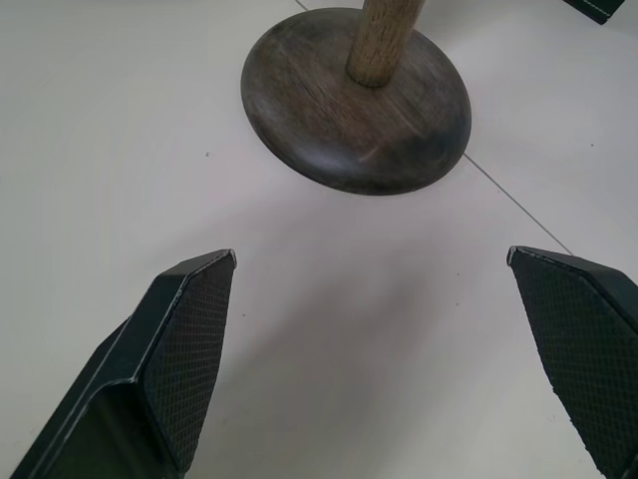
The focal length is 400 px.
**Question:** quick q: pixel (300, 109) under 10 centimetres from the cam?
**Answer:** no

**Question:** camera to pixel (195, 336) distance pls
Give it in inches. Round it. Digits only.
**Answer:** 3

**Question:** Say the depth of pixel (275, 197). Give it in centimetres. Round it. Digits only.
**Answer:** 19

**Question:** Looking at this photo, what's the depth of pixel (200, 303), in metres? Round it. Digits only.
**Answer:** 0.08

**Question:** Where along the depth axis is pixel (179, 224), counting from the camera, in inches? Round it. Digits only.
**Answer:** 7

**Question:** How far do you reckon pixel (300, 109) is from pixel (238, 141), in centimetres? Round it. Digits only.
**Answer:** 4

